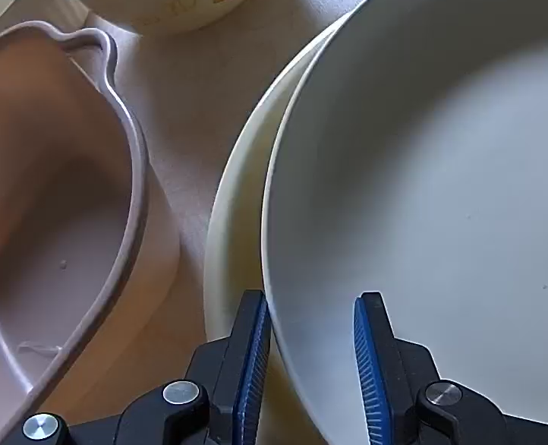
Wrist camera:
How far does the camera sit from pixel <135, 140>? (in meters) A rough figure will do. 0.12 m
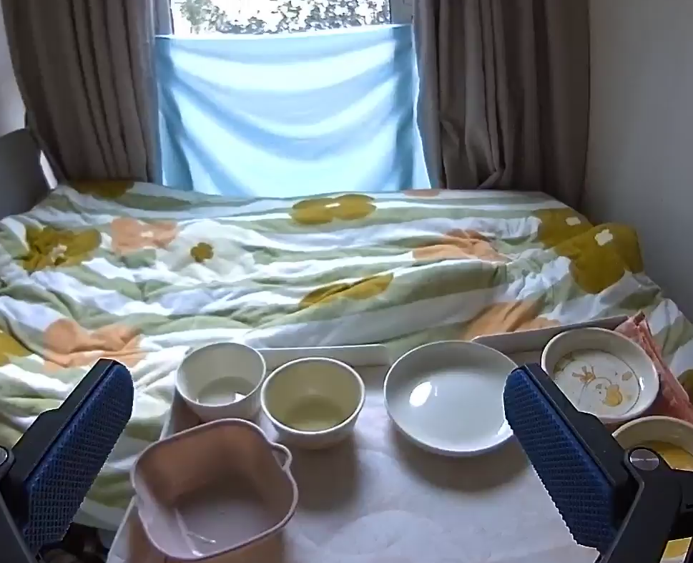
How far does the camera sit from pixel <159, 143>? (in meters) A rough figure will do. 1.57 m
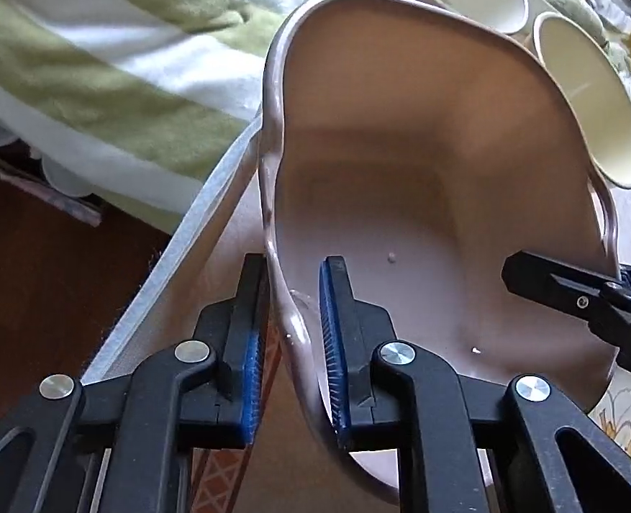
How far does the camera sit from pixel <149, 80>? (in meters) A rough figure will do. 0.37 m
